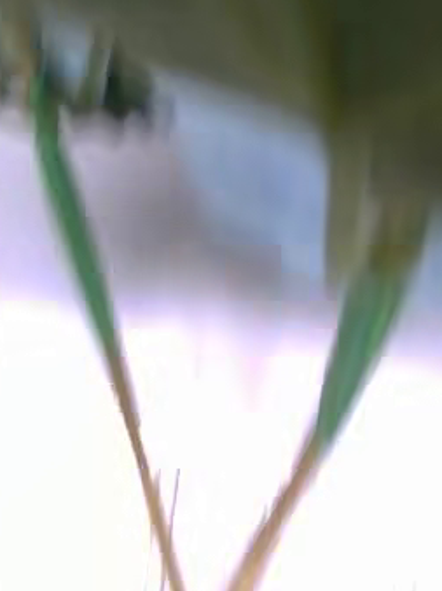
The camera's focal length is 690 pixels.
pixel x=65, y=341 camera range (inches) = 7
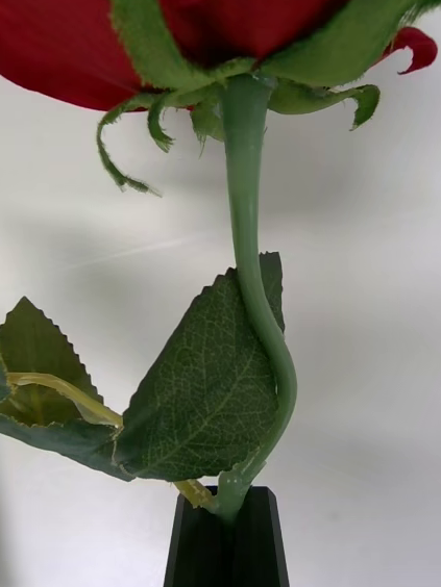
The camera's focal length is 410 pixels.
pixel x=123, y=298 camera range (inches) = 6
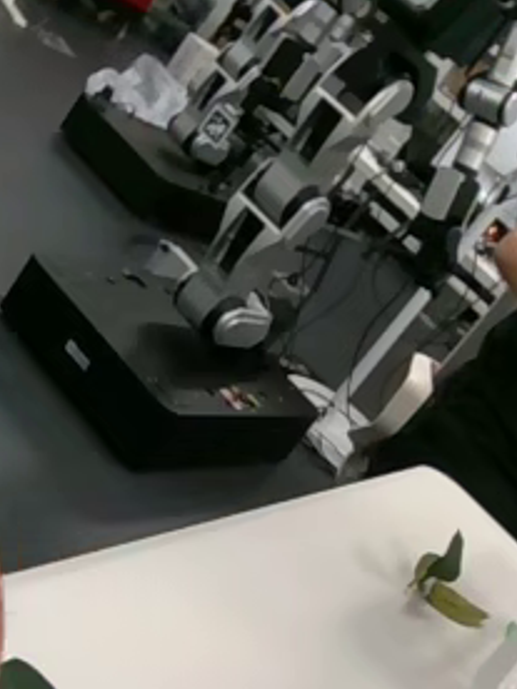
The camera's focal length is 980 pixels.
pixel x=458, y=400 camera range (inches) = 61
